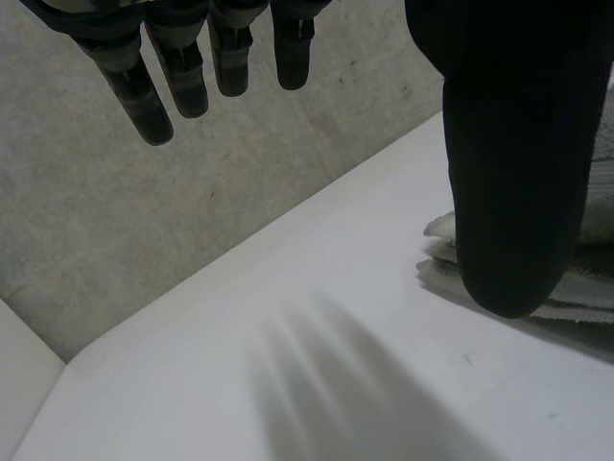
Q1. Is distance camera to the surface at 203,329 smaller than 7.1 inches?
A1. nope

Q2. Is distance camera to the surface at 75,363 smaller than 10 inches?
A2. nope

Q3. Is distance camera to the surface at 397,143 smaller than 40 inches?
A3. yep

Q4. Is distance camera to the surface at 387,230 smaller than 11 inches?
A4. nope

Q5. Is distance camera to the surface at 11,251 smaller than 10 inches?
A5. nope

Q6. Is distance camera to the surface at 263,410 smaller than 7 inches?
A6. nope

